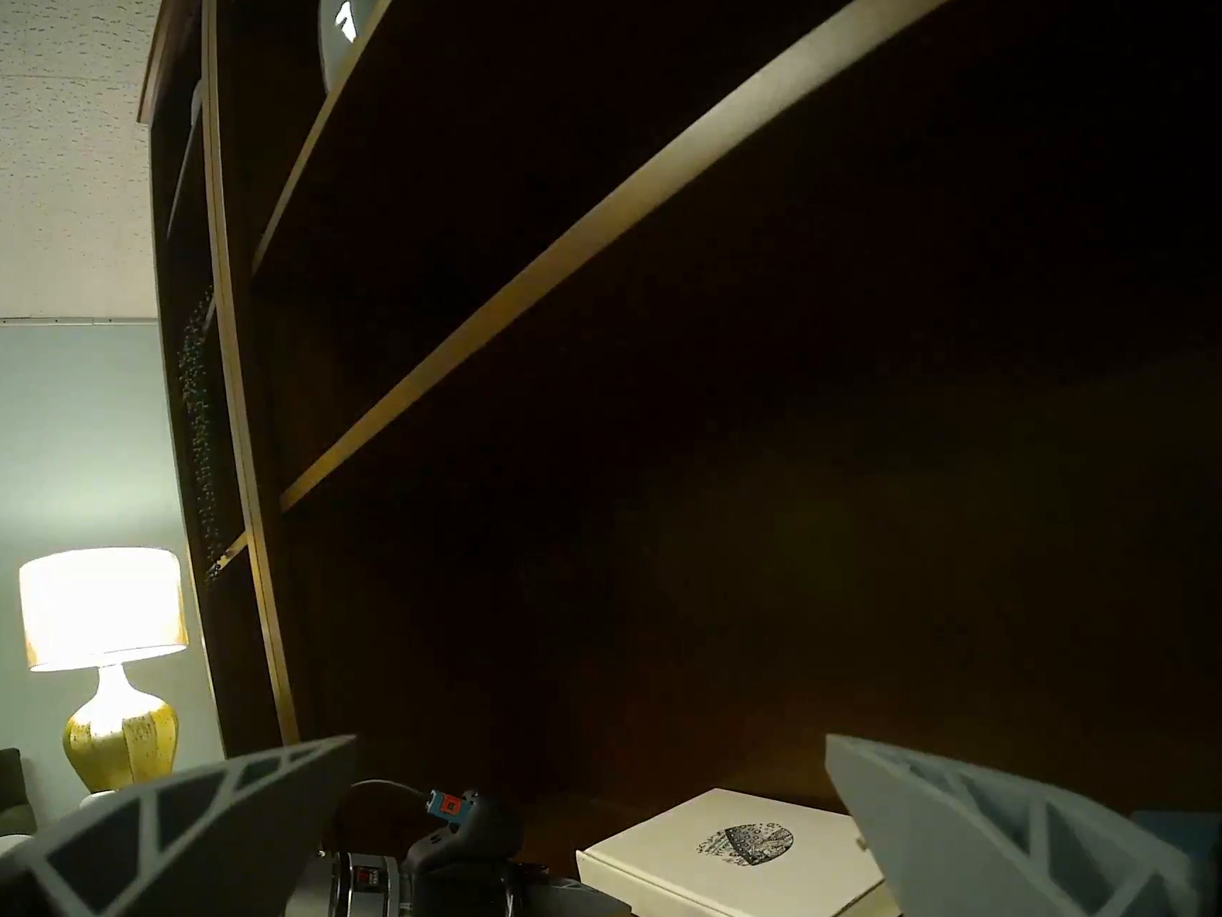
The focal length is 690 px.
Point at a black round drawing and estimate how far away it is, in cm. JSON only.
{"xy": [751, 843], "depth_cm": 50.8}
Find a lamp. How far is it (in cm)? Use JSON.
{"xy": [103, 608], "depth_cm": 178.8}
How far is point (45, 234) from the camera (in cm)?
202.0
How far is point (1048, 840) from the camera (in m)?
0.07
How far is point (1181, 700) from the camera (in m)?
0.35
